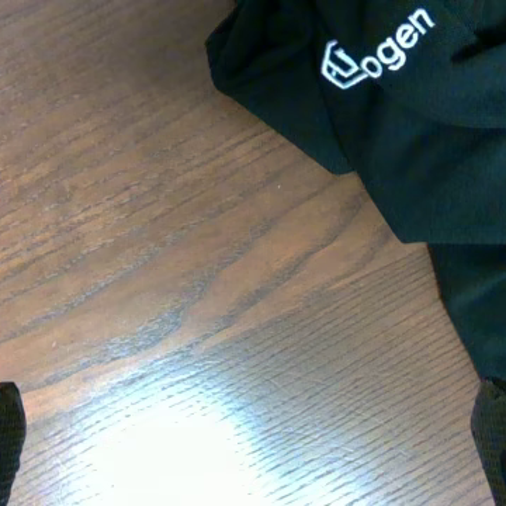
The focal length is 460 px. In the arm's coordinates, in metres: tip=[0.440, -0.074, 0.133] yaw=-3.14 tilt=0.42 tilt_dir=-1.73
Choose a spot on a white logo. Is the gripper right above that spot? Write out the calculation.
White logo: pixel (343, 72)
Where the gripper would land: (226, 315)
Offset right in the image ≈ 0.049 m
Offset up in the image ≈ 0.112 m
Image right, in the arm's axes = (cos(yaw), sin(yaw)) = (cos(-3.14), sin(-3.14)) = (-1.000, -0.002)
Image up, in the arm's axes = (-sin(yaw), cos(yaw)) = (0.002, -1.000)
Move = offset right × image right + offset up × image up = 0.049 × (-1.000, -0.002) + 0.112 × (0.002, -1.000) = (-0.049, -0.112) m
New position = tip + move = (0.440, -0.074) + (-0.049, -0.112) = (0.391, -0.186) m
Distance to move = √((-0.049)² + (-0.112)²) = 0.122 m
Lined up (within 0.02 m)? 0.122 ≥ 0.02, so no
